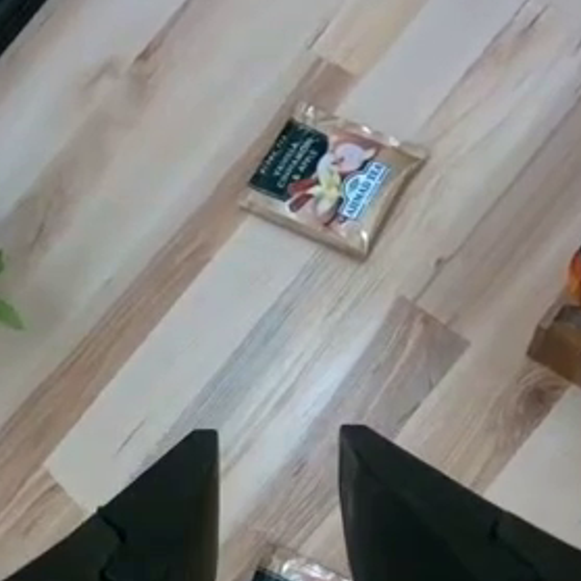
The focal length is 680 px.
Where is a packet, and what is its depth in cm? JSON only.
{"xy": [334, 171], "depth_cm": 34.2}
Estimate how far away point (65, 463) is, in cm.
35.6
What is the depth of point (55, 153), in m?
0.411
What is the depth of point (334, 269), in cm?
33.4
